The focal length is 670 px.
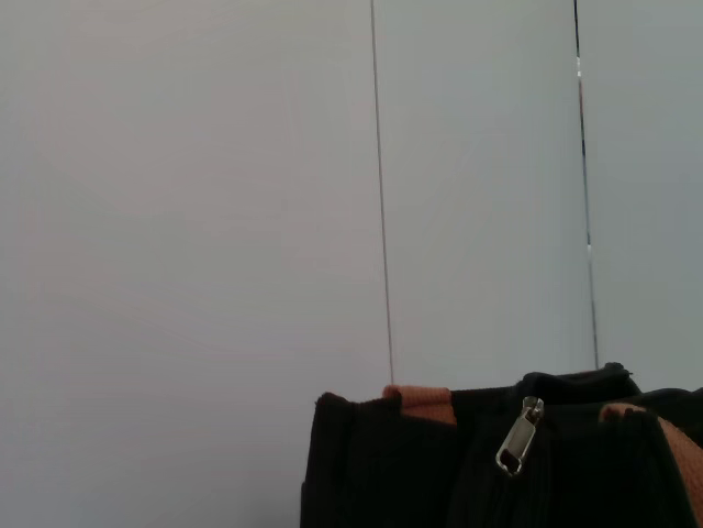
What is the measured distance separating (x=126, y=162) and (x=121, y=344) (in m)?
0.10

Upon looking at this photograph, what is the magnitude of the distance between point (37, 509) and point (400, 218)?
12.75 inches

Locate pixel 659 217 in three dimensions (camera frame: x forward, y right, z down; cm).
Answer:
(75.1, 35.0, -5.5)

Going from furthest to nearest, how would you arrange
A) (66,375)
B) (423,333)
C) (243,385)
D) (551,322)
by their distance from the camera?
(551,322) > (423,333) > (243,385) > (66,375)

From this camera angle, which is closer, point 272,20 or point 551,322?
point 272,20

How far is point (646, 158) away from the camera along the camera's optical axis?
75.5 cm

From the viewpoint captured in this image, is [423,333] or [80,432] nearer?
[80,432]

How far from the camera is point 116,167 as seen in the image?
0.36 m

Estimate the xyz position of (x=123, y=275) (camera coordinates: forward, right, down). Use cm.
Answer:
(36.0, -11.8, 0.5)

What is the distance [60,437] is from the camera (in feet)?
1.09

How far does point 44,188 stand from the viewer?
333mm

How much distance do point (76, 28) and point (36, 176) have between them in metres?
0.08

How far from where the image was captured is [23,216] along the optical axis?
326 mm

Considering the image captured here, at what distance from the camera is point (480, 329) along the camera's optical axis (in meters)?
0.61

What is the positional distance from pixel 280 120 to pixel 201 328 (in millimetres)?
150

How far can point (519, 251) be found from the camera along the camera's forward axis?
672mm

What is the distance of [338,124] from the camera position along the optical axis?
1.598 feet

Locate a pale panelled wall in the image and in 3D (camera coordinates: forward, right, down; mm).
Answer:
[221, 198], at (409, -75, -42)
